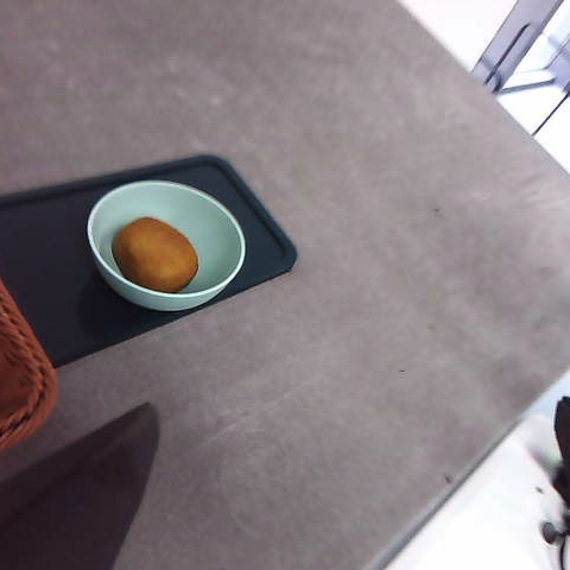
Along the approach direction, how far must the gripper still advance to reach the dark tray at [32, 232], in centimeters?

33.3 cm

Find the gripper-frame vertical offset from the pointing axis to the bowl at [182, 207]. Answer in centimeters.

3.3 cm down

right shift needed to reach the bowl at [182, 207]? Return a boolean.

False

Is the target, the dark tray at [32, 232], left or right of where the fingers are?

Left

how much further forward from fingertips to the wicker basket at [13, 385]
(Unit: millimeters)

189 mm

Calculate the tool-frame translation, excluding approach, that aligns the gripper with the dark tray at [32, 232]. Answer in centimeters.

27.3 cm left, then 4.5 cm down

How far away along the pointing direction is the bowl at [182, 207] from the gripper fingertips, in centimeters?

37.4 cm

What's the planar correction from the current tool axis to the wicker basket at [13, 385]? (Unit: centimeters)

21.6 cm left, then 10.5 cm down

